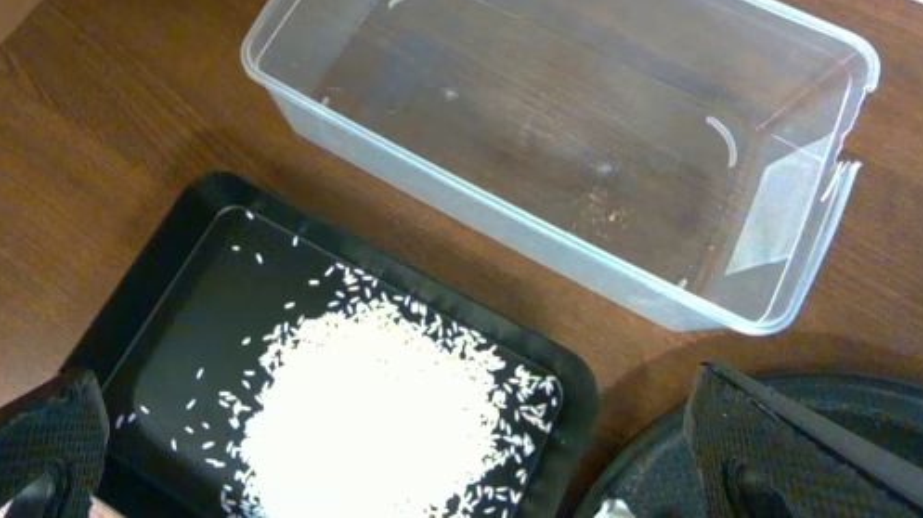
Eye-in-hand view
Relative to the gripper, the black tray at pixel 199,297 is on the left.
The forward distance from the fingertips along the approach axis to the black tray at pixel 199,297 is 245 mm.
